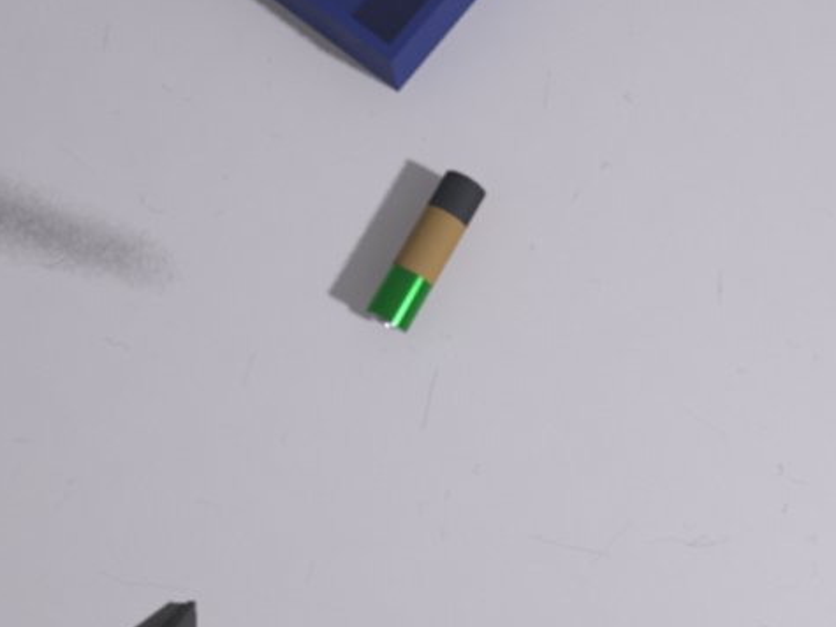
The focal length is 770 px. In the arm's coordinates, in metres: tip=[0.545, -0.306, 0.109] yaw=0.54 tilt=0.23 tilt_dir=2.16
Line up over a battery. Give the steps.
Battery: at (426, 250)
Spot straight below the gripper: (507, 520)
Offset right in the picture ≈ -0.025 m
Offset up in the picture ≈ 0.078 m
Picture right, in the arm's axes = (cos(yaw), sin(yaw)) = (cos(0.54), sin(0.54)) = (0.858, 0.514)
Picture up, in the arm's axes = (-sin(yaw), cos(yaw)) = (-0.514, 0.858)
Move = offset right × picture right + offset up × picture up = -0.025 × (0.858, 0.514) + 0.078 × (-0.514, 0.858) = (-0.062, 0.054) m
Goal = tip + move = (0.545, -0.306) + (-0.062, 0.054) = (0.483, -0.252) m
Length of the move = √((-0.062)² + 0.054²) = 0.082 m
Lined up before moving (within 0.02 m)? 0.082 ≥ 0.02, so no
